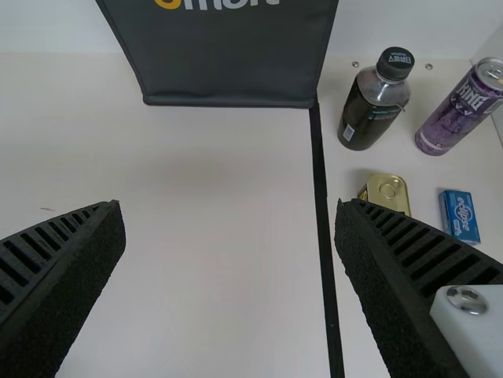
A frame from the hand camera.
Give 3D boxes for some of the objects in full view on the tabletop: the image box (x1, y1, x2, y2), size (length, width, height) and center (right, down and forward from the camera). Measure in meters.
dark plastic bottle: [338, 47, 414, 150]; [0.061, 0.059, 0.165]; [0.169, -0.110, 0.438] m

